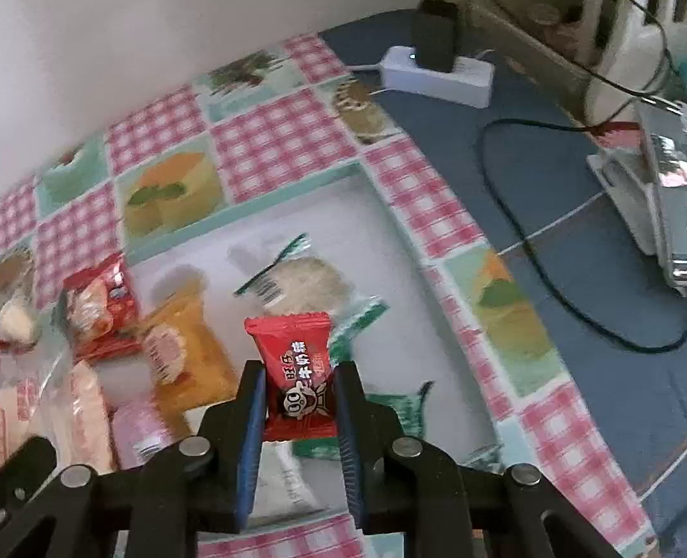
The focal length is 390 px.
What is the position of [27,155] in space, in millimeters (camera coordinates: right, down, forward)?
(-432, -172, 395)

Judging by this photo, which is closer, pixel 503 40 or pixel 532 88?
pixel 532 88

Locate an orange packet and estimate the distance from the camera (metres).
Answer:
(180,343), 0.231 metres

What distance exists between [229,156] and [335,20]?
26.9cm

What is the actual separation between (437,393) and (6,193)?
0.58m

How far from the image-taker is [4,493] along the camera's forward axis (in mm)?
87

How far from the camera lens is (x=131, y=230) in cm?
34.6

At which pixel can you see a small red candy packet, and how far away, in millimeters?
(296, 381), 115 millimeters

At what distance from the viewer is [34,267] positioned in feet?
1.14

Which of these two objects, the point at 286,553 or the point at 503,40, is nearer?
the point at 286,553

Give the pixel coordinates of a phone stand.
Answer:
[672, 196]

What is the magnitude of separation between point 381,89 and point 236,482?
1.332 feet

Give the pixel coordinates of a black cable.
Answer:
[534, 256]

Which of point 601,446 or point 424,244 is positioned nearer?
point 601,446

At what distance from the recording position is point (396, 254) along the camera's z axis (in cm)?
28.6

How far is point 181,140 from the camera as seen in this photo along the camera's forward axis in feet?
1.26

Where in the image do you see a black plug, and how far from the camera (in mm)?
(438, 62), 337 mm

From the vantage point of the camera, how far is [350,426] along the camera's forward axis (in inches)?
3.38

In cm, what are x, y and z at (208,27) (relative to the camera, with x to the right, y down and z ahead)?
(-15.8, -31.3, 39.4)

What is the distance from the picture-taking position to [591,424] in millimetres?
216

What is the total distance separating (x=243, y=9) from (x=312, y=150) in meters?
0.23

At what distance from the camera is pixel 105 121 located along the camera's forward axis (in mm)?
421
